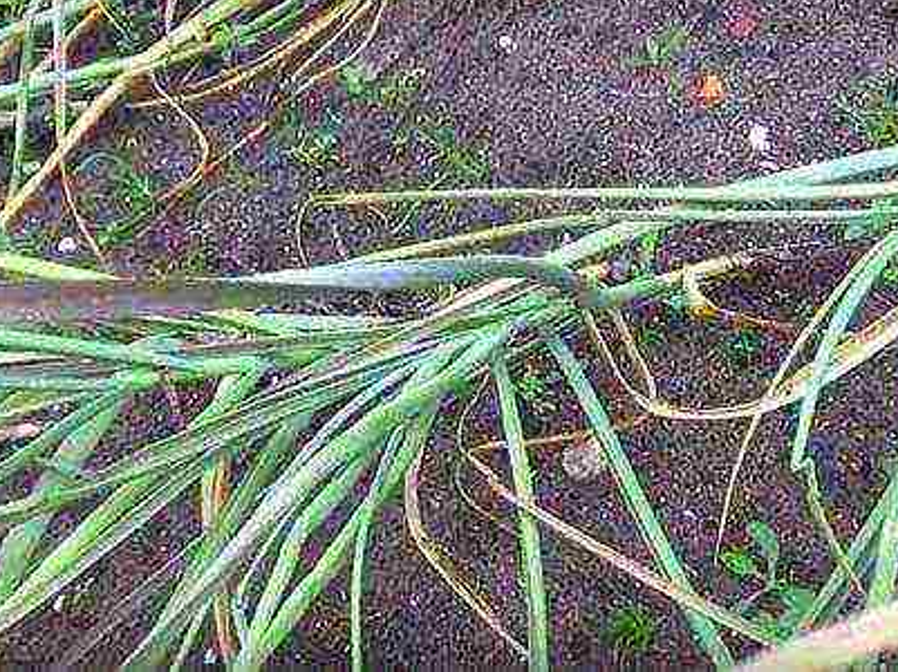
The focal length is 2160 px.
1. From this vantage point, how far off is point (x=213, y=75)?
1.43 meters
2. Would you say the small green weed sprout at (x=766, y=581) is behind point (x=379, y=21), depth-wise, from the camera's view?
no
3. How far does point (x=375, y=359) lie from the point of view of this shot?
1.04 meters
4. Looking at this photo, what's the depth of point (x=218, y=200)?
1.36 meters
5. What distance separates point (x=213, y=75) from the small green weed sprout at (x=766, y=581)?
0.54 meters
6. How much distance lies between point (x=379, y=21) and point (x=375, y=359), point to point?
0.43 meters
